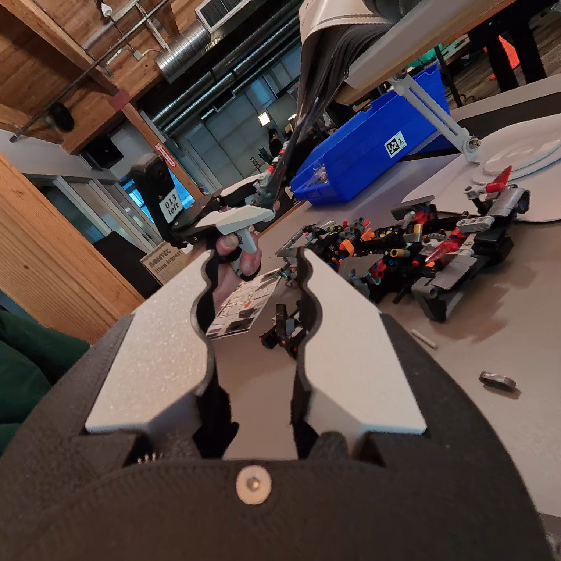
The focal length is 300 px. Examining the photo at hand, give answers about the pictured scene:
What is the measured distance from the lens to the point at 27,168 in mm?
3328

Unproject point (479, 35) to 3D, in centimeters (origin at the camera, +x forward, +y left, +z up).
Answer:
(179.6, -113.0, 140.5)

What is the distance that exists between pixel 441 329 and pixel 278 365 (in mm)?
151

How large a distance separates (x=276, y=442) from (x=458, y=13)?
1.148 feet

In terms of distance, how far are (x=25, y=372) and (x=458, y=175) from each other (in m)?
0.582

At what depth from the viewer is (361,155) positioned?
56.0 cm

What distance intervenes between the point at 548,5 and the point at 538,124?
6.813 ft

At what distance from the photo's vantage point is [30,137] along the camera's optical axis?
12.560ft

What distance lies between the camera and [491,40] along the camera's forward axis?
6.241 feet

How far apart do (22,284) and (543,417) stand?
2.985ft

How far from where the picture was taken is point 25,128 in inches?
129.15

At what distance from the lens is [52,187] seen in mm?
3939

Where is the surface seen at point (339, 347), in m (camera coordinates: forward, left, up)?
(0.083, -0.016, -0.018)

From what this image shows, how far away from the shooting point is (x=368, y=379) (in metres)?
0.074

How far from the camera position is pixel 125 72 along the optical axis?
4.419m

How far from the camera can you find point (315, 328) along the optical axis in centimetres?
9.1

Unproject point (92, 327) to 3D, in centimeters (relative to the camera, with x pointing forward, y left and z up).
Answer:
(72.8, 48.8, -12.2)
